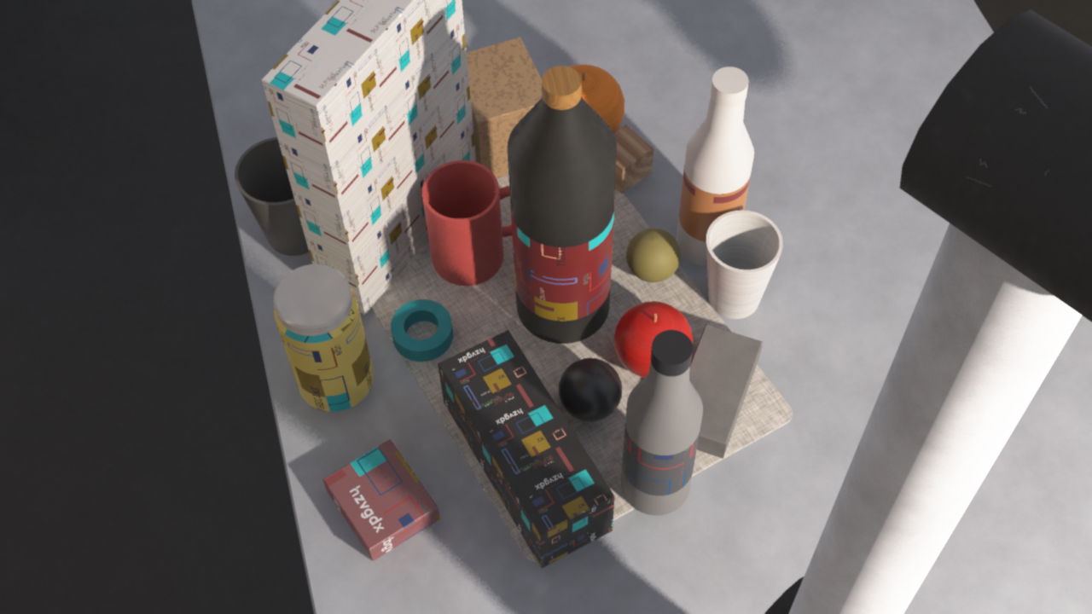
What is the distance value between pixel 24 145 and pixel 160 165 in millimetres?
230

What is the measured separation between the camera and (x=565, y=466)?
1.131 m

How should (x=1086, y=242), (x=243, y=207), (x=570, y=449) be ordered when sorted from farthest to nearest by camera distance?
(x=243, y=207) → (x=570, y=449) → (x=1086, y=242)

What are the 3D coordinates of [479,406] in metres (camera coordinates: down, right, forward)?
(0.084, -0.056, 1.162)

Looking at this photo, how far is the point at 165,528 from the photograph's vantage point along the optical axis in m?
1.850

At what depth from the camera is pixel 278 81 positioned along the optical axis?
3.475 feet

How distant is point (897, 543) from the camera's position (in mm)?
700

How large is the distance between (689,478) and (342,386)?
312mm

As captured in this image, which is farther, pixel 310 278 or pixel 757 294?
pixel 757 294

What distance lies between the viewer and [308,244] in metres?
1.245

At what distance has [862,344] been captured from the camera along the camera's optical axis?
4.185 ft

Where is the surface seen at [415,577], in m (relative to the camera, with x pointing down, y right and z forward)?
(0.228, -0.109, 1.159)

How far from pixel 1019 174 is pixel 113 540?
1.598 m

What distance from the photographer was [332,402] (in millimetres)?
1224

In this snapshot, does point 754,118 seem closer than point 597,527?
No

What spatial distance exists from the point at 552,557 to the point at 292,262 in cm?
40.0

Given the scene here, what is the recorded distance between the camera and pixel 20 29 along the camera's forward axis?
7.701 feet
